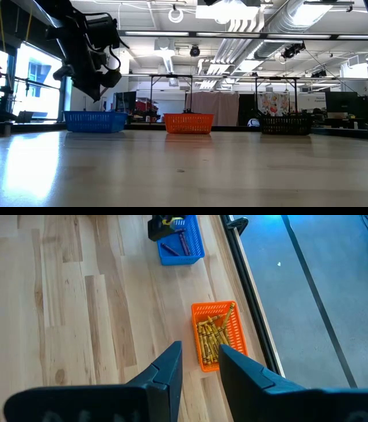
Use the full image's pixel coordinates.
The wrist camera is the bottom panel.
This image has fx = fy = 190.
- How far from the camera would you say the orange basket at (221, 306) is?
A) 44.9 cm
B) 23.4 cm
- A
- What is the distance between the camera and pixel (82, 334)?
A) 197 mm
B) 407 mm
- B
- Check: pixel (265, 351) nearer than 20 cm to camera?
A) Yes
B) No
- B
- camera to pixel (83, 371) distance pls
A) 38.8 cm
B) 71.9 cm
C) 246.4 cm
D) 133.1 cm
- A
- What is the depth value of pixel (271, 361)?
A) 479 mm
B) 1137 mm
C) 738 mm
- A
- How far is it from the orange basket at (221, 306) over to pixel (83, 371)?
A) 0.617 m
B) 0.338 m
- B
